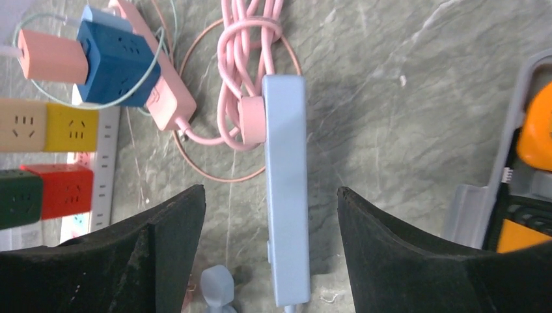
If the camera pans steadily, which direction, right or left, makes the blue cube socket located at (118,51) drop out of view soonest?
Right.
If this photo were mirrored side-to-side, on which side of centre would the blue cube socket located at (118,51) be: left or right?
Right.
